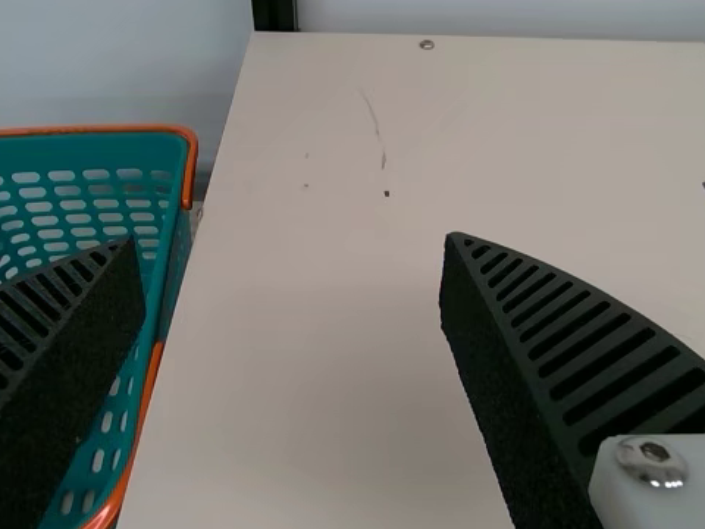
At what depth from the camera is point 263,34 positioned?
1.799ft

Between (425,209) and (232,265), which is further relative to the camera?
(425,209)

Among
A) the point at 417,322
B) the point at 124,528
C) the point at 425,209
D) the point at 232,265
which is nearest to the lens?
the point at 124,528

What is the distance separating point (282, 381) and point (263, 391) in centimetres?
1.2

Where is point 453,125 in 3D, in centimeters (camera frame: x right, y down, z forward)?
(8.1, -11.2, 46.2)

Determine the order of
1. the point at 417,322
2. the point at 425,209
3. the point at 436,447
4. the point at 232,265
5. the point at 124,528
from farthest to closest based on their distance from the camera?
the point at 425,209
the point at 232,265
the point at 417,322
the point at 436,447
the point at 124,528

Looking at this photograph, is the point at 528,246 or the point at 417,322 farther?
the point at 528,246

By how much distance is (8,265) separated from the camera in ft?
1.93

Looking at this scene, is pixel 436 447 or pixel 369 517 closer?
pixel 369 517

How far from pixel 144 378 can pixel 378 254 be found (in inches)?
6.41

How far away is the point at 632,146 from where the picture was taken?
0.45 meters

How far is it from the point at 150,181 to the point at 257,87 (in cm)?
14.3

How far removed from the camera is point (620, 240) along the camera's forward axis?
388mm

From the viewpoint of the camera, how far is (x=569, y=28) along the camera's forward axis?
1.918 ft

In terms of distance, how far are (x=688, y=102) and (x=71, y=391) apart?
1.776ft

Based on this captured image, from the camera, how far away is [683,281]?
0.37 m

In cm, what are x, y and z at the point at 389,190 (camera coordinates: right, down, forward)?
(2.7, -5.4, 41.3)

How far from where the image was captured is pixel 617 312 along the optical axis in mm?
98

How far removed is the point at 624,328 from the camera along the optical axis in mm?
95

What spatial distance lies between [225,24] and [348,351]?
42.4 cm

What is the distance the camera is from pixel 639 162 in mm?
440

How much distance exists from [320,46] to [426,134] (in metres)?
0.16

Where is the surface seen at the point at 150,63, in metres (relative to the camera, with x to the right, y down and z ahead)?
(-0.228, -0.226, 0.627)
